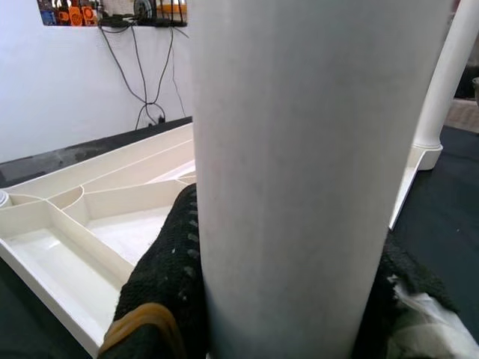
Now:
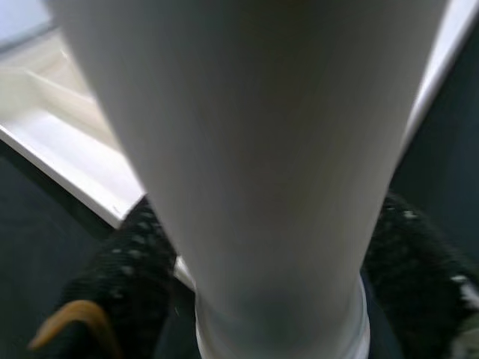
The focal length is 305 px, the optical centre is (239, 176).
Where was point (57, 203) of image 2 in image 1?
[45, 317]
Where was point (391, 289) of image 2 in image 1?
on the gripper
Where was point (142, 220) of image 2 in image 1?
on the gripper
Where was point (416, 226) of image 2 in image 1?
on the gripper
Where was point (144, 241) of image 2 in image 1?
on the gripper
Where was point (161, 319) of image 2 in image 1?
on the gripper
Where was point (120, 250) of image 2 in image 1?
on the gripper
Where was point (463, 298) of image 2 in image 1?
on the gripper
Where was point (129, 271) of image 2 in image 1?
on the gripper
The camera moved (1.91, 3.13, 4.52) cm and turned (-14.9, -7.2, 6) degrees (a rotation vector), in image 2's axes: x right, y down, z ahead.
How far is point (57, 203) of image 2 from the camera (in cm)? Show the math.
Match in image 1: (45, 317)
Lens distortion: small
Corrected for the turn = (45, 317) rotated by (14.9, 7.2, -6) degrees = (118, 238)
Shift in x = 118 - 57 = 61 px
Pixels from centre = 118 - 239 = -121 px
Depth = (focal length * move right - pixels from centre * move ahead) / shift = (305 * 1.91 - (-121) * 4.52) / 61 = (582.55 - (-546.92)) / 61 = 1129.47 / 61 = 18.5 cm
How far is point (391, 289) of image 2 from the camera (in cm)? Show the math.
Match in image 1: it moves with the camera, so can't triangulate
Depth by eye ≈ 6.6 cm
